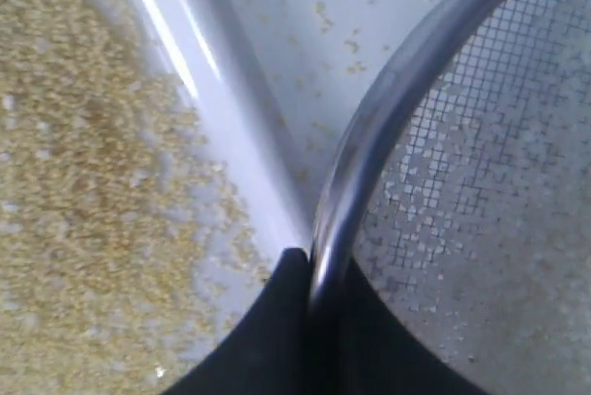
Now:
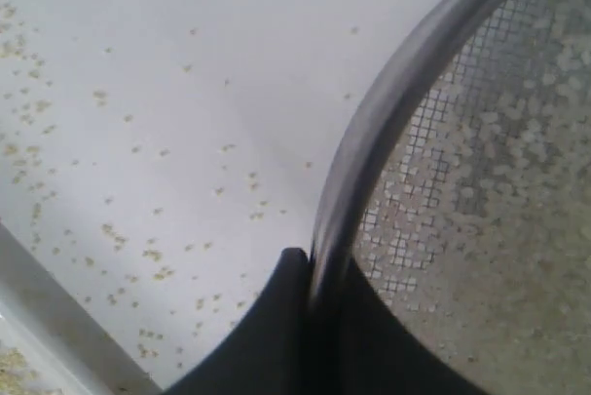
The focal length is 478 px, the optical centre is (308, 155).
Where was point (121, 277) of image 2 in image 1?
[316, 62]
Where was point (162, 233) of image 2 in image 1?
[366, 27]
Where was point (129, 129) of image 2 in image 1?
out of view
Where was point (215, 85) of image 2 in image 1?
out of view
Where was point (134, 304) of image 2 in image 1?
[320, 94]
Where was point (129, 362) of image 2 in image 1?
[297, 153]
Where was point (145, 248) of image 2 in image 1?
[347, 38]
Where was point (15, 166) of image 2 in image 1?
out of view
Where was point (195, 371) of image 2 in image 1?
on the gripper
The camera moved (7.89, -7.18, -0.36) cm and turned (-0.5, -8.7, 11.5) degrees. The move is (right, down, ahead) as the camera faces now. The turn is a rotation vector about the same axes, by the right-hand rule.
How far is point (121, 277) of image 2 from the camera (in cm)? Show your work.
In image 1: (316, 62)
Lens distortion: small
Without the rotation = (316, 62) rotated by (0.5, 8.7, -11.5) degrees = (369, 50)
Parallax in x = 369 - 121 = 248 px
Pixels from centre = 369 - 308 = 61 px
Depth = (focal length × move right - pixels from centre × move ahead) / parallax = (478 × 7.89 - 61 × (-0.36)) / 248 = (3771.42 - (-21.96)) / 248 = 3793.38 / 248 = 15.3 cm
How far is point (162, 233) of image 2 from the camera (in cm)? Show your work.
In image 1: (366, 27)
Lens distortion: small
Without the rotation = (366, 27) rotated by (0.5, 8.7, -11.5) degrees = (413, 2)
Parallax in x = 413 - 162 = 251 px
Pixels from centre = 413 - 308 = 105 px
Depth = (focal length × move right - pixels from centre × move ahead) / parallax = (478 × 7.89 - 105 × (-0.36)) / 251 = (3771.42 - (-37.8)) / 251 = 3809.22 / 251 = 15.2 cm
